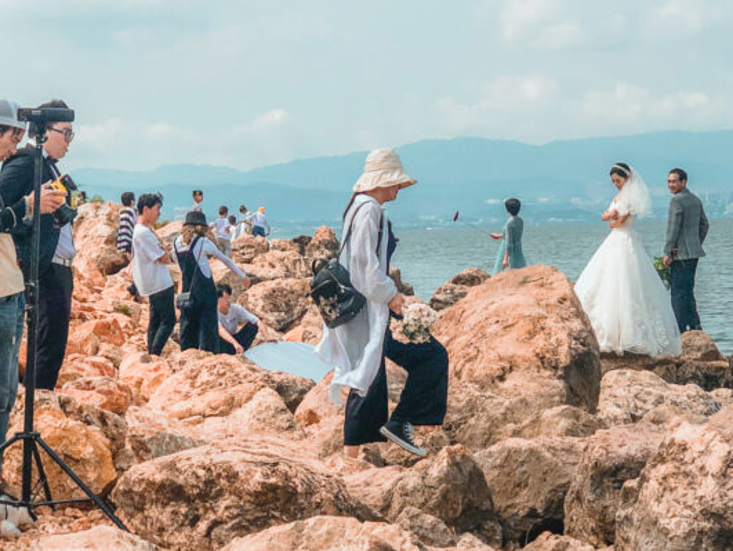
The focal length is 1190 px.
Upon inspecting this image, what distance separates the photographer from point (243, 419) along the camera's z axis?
9259mm

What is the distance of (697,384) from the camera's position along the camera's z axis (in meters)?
13.2

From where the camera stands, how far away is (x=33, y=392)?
6.44 metres

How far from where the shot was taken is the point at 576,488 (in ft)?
21.5

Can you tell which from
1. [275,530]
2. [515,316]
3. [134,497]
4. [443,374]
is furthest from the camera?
[515,316]

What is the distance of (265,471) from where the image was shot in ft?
19.1

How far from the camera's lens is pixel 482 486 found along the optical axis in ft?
22.6

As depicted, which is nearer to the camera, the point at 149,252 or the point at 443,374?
the point at 443,374

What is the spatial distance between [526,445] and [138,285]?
20.8 ft

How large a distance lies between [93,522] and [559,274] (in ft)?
20.9

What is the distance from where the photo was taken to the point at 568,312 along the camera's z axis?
1065 centimetres

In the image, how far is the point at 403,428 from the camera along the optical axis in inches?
323

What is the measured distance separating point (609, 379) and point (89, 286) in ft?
35.6

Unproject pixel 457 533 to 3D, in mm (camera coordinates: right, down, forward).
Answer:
(505, 1413, 6600)

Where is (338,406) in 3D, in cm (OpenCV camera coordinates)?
(-21, 103, 954)

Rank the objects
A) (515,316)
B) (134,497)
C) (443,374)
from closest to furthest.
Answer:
1. (134,497)
2. (443,374)
3. (515,316)

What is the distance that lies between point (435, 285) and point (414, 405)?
40951mm

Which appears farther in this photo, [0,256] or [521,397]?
[521,397]

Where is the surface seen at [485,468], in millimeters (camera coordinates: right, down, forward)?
(720, 1166, 7231)

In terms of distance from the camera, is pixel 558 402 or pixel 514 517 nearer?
pixel 514 517

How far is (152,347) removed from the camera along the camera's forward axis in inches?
507

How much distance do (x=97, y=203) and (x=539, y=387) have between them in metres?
27.4

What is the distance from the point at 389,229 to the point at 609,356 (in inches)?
257
